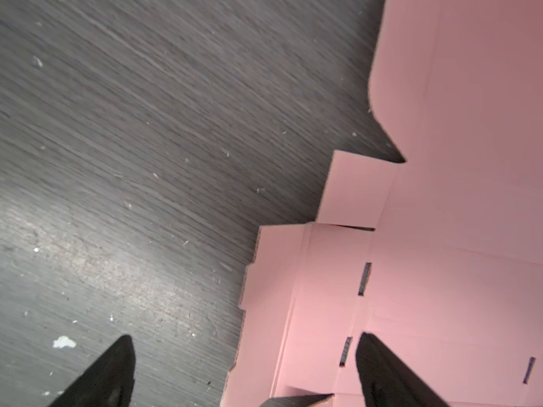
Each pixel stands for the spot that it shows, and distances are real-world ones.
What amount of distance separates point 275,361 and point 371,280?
74 mm

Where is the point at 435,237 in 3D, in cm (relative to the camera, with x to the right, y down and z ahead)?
(9.9, 2.0, 17.3)

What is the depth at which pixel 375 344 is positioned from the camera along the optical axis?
97mm

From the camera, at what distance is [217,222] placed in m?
0.141

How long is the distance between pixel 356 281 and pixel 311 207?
0.173ft

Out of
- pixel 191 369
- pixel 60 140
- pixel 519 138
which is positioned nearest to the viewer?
pixel 60 140

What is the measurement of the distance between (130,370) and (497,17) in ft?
0.776

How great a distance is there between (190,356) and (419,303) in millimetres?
145

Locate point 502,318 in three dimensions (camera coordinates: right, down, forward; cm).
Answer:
(15.5, 7.3, 19.6)

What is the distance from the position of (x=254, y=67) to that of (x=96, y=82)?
0.246 ft

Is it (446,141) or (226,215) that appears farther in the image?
(446,141)

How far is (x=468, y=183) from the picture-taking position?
0.171m

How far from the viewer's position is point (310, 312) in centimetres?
16.2

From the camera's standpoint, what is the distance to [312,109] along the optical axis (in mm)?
141

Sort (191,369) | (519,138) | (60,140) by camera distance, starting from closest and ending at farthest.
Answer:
1. (60,140)
2. (191,369)
3. (519,138)

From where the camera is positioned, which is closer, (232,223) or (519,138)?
(232,223)

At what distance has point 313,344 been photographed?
166 mm

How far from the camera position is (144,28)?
4.60 inches

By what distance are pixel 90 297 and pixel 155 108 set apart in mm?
98

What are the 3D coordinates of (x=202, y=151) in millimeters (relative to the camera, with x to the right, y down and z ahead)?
(-36, -25, 132)

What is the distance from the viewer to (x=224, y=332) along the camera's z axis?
0.153 m

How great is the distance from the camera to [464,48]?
15.4 centimetres

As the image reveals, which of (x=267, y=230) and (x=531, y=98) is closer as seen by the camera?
(x=267, y=230)
